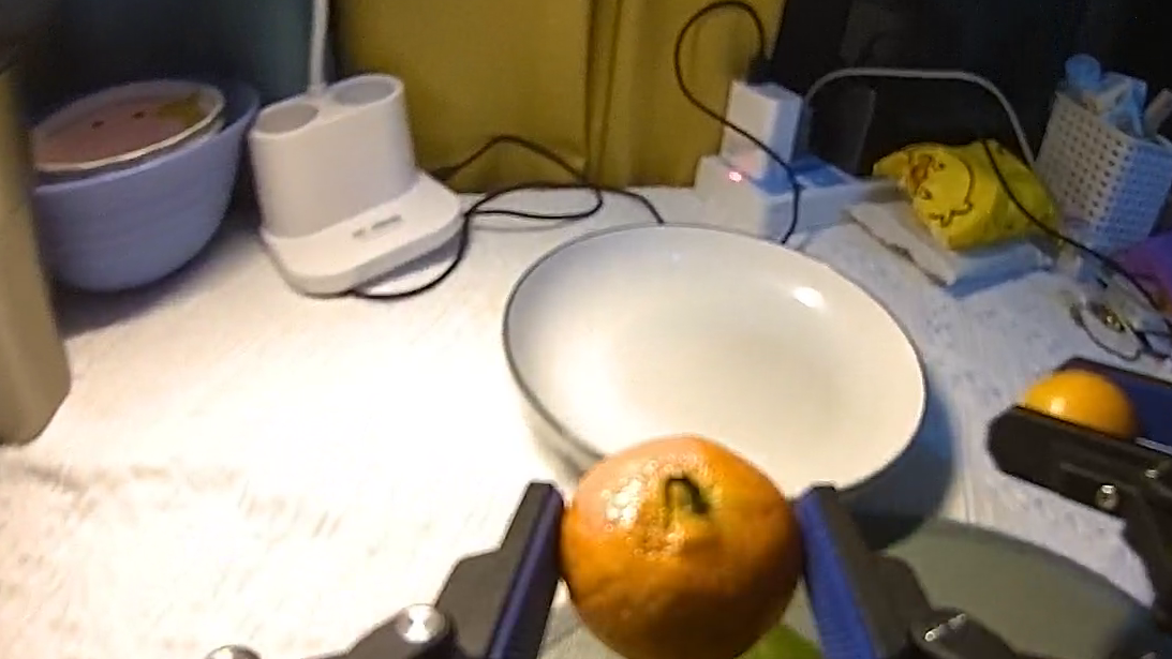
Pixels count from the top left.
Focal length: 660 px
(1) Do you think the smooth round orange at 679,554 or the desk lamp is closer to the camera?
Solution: The smooth round orange.
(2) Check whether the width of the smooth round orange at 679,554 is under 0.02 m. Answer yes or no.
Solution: No.
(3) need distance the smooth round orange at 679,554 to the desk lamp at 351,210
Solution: 0.298 m.
